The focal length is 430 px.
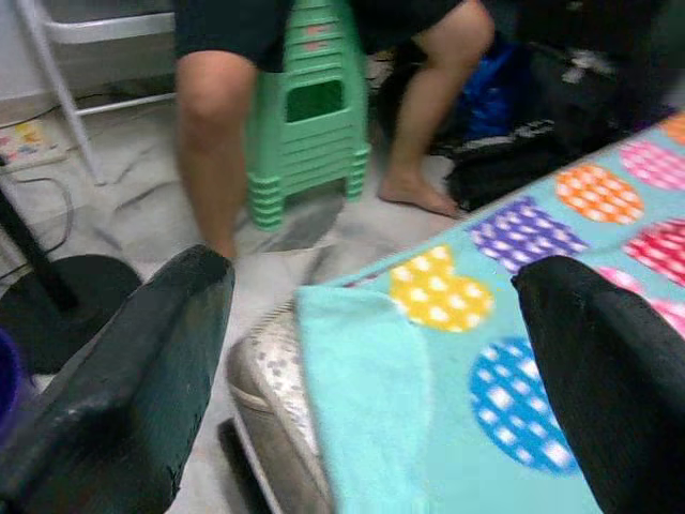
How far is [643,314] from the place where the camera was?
69 millimetres

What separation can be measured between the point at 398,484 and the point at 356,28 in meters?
0.841

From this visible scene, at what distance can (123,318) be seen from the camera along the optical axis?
6.6cm

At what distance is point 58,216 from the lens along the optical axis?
111.8 cm

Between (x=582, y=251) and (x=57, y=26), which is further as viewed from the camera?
(x=57, y=26)

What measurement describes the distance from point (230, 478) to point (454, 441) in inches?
20.67

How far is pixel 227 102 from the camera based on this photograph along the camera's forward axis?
0.662 metres

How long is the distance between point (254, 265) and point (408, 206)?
45.4cm

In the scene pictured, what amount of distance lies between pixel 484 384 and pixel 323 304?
0.174 metres

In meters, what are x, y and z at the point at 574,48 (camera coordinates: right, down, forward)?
(0.531, -0.469, 1.005)

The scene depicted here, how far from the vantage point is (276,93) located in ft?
2.853

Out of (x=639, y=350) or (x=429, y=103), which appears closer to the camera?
(x=639, y=350)

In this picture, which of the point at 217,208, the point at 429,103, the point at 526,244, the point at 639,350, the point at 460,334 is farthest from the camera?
the point at 429,103

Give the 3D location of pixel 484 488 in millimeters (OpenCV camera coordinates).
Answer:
(116, 194, 359)

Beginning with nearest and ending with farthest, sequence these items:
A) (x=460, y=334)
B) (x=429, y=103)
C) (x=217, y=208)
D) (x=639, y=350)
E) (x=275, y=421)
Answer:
(x=639, y=350)
(x=275, y=421)
(x=460, y=334)
(x=217, y=208)
(x=429, y=103)

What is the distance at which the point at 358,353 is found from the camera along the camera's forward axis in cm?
42.3

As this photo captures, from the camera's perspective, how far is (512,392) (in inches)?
16.51

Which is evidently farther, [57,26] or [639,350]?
[57,26]

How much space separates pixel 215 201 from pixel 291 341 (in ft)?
1.510

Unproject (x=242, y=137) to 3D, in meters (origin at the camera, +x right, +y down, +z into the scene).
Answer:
(-0.178, -0.202, 0.768)

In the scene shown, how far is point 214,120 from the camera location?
0.671m

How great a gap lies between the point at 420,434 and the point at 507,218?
0.329 meters

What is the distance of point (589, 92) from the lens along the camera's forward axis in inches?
40.19
